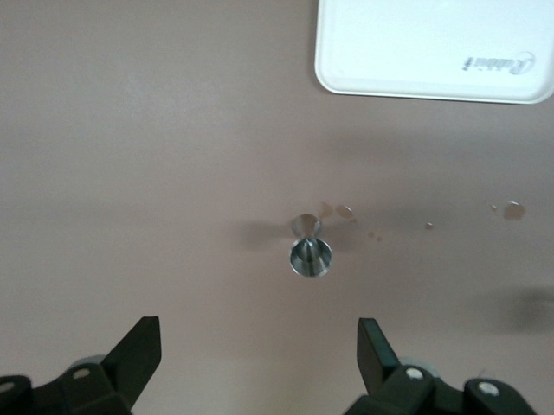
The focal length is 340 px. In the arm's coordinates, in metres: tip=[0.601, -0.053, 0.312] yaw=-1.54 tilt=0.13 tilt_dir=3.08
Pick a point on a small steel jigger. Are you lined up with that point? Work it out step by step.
Small steel jigger: pixel (309, 248)
Going straight down, the gripper lands at: (274, 206)
Error right in the picture: about 0.040 m
Error up in the picture: about -0.024 m
Picture right, in the arm's axes = (cos(yaw), sin(yaw)) = (cos(-1.54), sin(-1.54)) = (0.031, -1.000)
Picture up, in the arm's axes = (-sin(yaw), cos(yaw)) = (1.000, 0.031)
Move = error right * picture right + error up * picture up = 0.040 * (0.031, -1.000) + (-0.024) * (1.000, 0.031) = (-0.023, -0.041) m
Target = tip + move = (0.601, -0.053) + (-0.023, -0.041) = (0.578, -0.094) m
Distance to move = sqrt((-0.023)^2 + (-0.041)^2) = 0.047 m
Lined up (within 0.02 m)? 0.047 >= 0.02, so no
